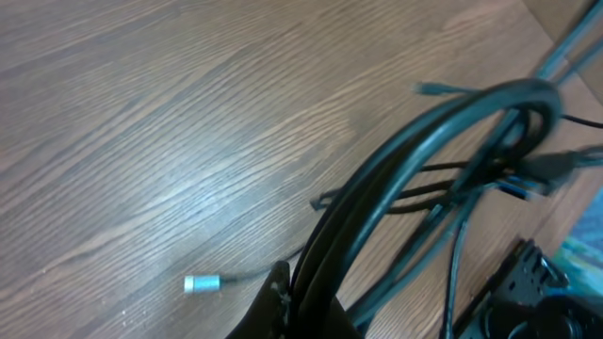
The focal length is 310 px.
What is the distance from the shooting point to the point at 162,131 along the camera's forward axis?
370 millimetres

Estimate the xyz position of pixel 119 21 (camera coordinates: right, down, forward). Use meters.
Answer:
(-0.233, -0.189, 0.386)

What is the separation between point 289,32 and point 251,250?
31.9 cm

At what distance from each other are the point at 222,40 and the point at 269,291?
419 millimetres

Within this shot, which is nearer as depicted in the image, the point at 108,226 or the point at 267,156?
the point at 108,226

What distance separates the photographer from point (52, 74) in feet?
1.144

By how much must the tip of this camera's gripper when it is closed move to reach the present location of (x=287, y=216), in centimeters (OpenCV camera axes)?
(-1.8, 2.5, 29.5)

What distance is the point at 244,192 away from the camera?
38.1 centimetres

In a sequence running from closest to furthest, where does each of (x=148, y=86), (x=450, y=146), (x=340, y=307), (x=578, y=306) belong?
1. (x=340, y=307)
2. (x=578, y=306)
3. (x=148, y=86)
4. (x=450, y=146)

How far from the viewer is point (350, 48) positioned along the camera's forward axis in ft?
1.584

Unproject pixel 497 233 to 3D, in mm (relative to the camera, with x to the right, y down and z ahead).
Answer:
(308, 100, 481)

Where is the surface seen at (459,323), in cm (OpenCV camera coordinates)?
(21.8, 21.4, 42.2)

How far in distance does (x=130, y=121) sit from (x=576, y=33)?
2.708 feet

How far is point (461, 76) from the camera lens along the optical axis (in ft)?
1.771

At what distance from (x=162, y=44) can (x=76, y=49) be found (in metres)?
0.096

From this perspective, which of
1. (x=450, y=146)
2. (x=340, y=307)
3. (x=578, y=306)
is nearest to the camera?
(x=340, y=307)

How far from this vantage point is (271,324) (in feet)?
0.192

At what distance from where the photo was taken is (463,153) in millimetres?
497

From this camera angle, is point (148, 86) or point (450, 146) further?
point (450, 146)

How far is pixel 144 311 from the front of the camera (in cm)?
32.1

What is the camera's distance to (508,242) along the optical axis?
483 mm

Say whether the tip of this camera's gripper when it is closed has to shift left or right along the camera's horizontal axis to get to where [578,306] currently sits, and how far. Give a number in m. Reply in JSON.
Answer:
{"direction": "right", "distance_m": 0.275}

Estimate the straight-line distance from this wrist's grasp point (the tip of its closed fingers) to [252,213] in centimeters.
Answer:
29.0

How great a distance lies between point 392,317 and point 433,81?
379mm

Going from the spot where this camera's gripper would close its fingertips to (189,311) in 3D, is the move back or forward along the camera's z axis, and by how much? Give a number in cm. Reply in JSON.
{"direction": "forward", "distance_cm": 23.8}

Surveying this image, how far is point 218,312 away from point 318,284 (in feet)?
1.029

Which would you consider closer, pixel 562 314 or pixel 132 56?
pixel 562 314
